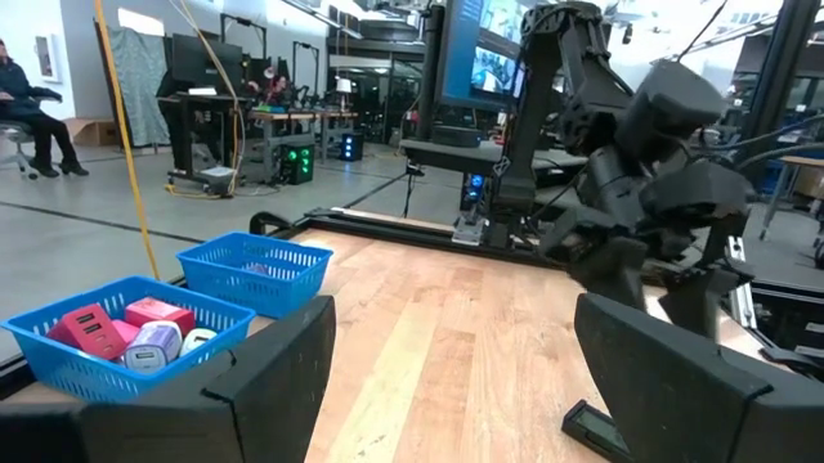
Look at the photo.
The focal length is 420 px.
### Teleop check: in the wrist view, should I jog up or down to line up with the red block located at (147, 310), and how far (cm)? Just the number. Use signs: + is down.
+13.2

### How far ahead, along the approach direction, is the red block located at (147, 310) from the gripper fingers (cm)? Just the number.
22.5

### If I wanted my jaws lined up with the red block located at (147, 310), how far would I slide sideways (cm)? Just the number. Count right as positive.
-24.9

